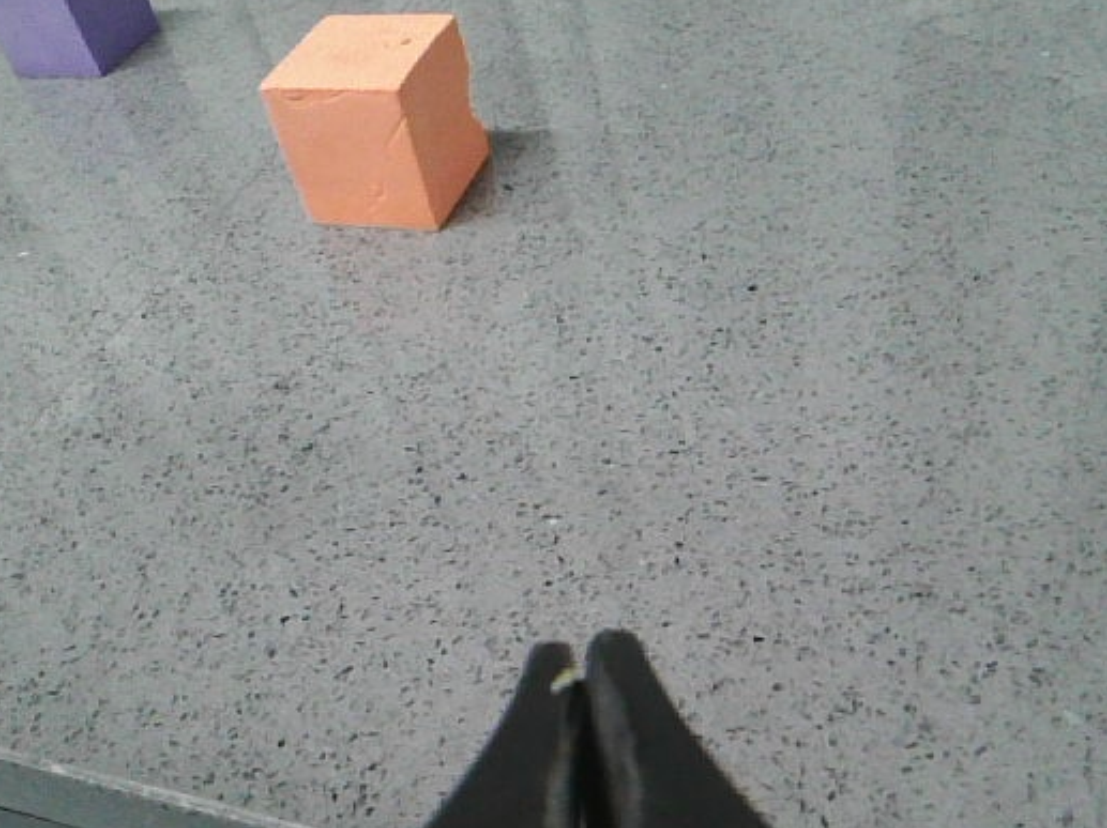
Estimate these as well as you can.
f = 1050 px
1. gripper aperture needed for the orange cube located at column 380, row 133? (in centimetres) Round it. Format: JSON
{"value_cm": 8}
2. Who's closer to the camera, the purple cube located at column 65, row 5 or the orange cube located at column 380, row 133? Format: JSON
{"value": "orange cube"}
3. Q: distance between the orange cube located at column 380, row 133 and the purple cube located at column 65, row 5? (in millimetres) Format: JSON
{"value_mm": 275}
